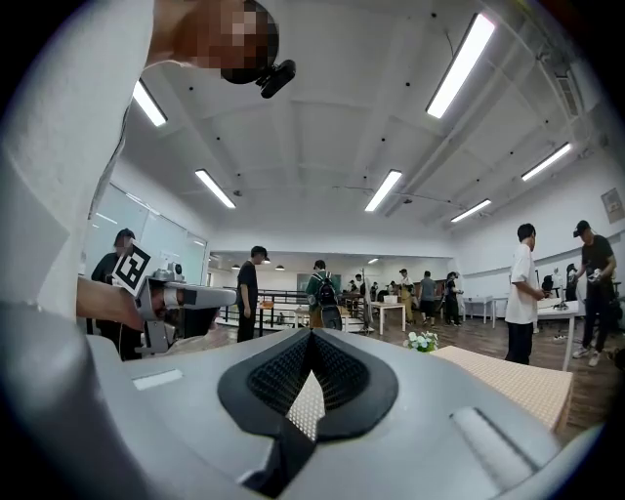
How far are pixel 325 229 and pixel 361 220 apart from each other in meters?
1.12

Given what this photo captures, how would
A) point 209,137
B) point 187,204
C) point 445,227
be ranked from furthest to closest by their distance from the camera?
point 445,227 > point 187,204 > point 209,137

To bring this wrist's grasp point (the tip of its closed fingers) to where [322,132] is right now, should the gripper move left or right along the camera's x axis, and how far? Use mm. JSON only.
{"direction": "right", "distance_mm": 176}

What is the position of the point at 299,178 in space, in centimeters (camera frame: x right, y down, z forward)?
(-31.6, -173.9, 324.1)

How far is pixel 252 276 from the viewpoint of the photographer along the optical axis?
1968 mm

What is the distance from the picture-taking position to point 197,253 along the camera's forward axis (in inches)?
130.61

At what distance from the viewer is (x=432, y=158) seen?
2.00m

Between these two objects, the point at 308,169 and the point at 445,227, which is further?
the point at 445,227

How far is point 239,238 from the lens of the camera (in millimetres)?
3887

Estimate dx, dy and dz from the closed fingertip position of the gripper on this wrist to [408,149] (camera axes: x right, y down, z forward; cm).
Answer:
(178.2, -195.3, 202.2)

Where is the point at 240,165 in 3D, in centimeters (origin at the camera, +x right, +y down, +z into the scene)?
(-157.0, -189.5, 276.5)

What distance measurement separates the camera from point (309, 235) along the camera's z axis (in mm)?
3997

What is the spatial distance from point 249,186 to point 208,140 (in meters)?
1.56

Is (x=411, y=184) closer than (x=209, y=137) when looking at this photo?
No

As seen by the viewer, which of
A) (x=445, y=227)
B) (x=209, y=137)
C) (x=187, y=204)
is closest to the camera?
(x=209, y=137)

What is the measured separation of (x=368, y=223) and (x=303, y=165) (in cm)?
244.3

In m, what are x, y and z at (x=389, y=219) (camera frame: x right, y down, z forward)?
(2.339, -1.015, 4.178)

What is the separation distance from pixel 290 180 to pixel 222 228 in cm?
245.6

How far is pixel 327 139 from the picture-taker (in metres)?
2.24

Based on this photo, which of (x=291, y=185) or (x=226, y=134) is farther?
(x=291, y=185)

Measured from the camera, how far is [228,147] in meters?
2.28

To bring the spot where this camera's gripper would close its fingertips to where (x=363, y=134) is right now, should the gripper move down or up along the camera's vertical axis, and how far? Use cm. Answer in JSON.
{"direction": "up", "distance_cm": 204.2}

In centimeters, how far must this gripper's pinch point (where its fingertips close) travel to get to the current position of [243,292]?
199.8

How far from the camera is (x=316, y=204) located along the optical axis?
4.23 meters

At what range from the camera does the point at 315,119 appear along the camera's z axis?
6.187 feet

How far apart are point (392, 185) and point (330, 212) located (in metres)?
2.25

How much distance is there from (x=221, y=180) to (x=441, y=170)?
4908 mm
